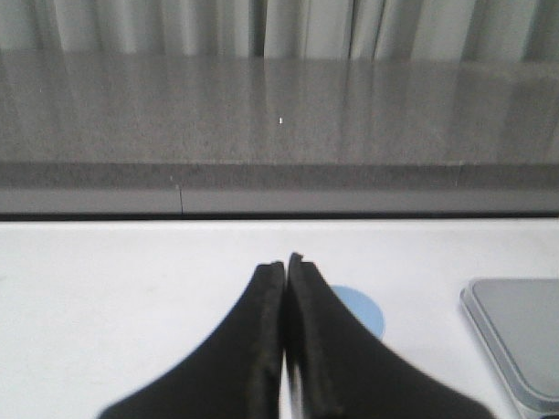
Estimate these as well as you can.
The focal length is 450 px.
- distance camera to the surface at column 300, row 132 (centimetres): 67
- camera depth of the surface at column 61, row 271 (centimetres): 53
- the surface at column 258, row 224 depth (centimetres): 62
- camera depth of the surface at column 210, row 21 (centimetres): 108
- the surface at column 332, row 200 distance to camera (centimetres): 62
